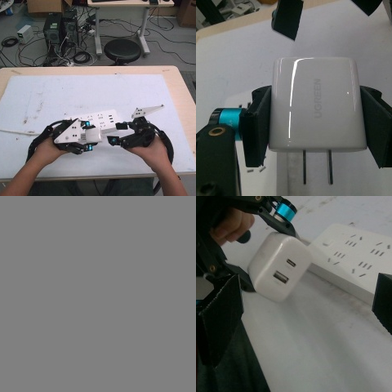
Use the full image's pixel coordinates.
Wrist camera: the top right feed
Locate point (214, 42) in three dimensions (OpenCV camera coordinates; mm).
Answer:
(-218, -151, 489)

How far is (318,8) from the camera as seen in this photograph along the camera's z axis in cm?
40.9

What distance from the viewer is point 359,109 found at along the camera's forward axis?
3.18 inches

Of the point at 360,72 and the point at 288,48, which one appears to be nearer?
the point at 360,72

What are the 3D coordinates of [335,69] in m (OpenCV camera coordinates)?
(0.020, -0.014, 0.086)

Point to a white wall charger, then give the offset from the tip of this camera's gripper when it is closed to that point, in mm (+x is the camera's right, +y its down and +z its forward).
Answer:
(315,108), offset (-3, -3, -34)

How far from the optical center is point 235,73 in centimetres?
35.9

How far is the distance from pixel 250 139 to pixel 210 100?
11.61 inches

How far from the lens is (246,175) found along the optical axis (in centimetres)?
18.5

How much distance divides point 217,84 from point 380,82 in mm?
295

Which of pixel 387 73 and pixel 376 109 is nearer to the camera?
pixel 376 109

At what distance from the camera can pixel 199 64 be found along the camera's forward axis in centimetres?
43.6

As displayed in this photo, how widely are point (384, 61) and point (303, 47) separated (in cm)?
14.8

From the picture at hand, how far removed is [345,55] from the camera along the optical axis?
11.24 inches

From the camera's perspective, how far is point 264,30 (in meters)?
0.430

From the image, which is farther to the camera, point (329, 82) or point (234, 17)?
point (234, 17)

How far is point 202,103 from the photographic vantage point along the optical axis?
33.8 cm

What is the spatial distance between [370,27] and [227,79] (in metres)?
0.286
